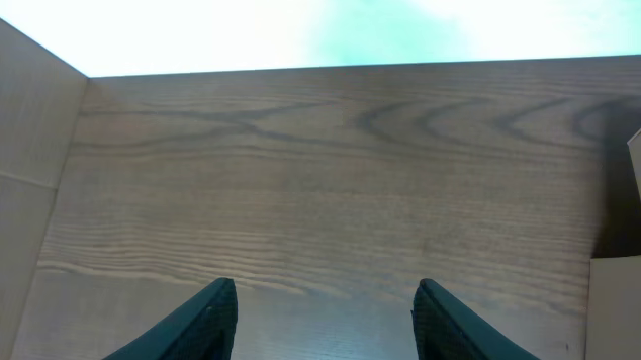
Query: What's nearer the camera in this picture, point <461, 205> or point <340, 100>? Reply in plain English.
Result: The nearer one is point <461, 205>.
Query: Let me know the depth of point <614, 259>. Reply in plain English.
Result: It's 359 millimeters away.
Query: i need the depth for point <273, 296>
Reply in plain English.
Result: It's roughly 455 millimeters from the lens.
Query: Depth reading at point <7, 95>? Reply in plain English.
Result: Point <7, 95> sits about 493 millimeters away.
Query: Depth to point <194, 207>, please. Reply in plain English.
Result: Its depth is about 512 millimeters.
